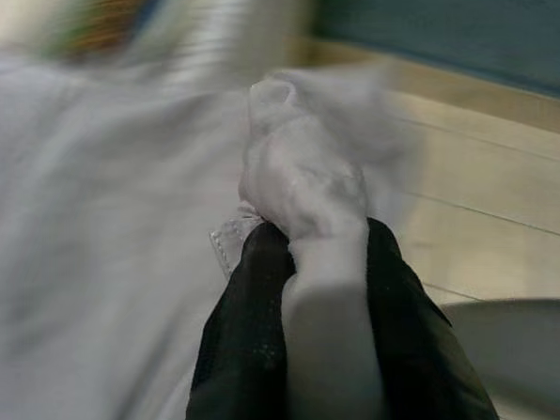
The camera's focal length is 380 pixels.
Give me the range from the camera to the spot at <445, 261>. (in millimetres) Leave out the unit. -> 804
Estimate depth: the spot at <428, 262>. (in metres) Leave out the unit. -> 0.803
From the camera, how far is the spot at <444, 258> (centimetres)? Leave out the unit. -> 80.5
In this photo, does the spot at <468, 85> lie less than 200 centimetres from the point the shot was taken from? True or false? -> True.
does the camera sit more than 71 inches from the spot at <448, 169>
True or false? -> False.
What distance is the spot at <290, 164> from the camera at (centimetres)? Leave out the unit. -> 7.5
